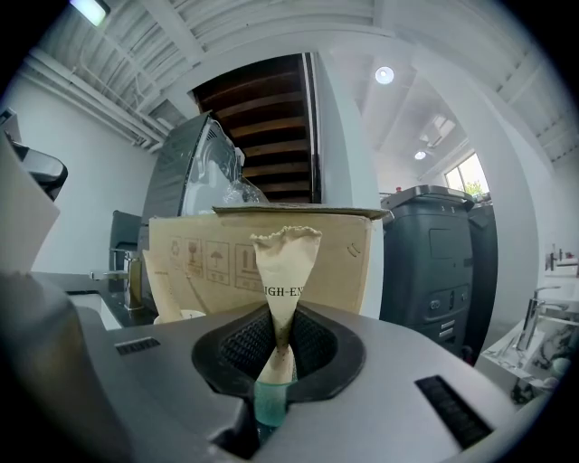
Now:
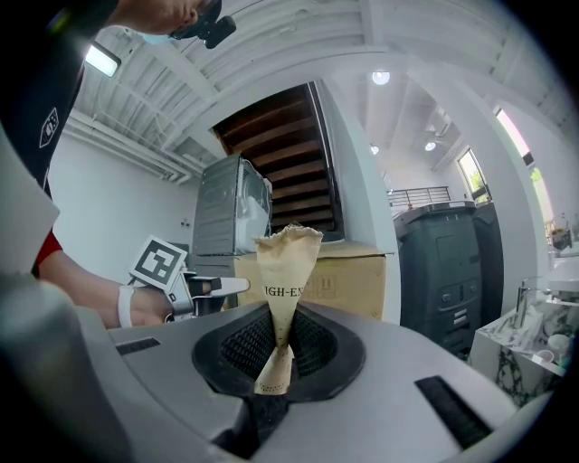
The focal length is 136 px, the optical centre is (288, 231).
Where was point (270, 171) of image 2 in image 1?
[248, 145]
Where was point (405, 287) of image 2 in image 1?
[384, 286]
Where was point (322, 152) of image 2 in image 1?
[307, 130]
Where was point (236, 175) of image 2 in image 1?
[199, 135]
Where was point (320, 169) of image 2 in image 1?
[302, 149]
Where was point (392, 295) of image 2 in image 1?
[369, 295]
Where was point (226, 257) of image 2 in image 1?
hidden
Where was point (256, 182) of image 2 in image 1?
[223, 147]
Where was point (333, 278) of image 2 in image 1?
hidden
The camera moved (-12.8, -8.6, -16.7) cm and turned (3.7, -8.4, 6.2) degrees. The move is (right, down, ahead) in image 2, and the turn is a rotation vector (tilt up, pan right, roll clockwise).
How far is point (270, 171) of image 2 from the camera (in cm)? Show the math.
Same point in image 1: (248, 145)
Lens distortion: too large to triangulate
Depth ~ 184.6 cm
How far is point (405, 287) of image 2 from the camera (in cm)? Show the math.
Same point in image 1: (384, 286)
Lens distortion: too large to triangulate
Depth ~ 59.7 cm
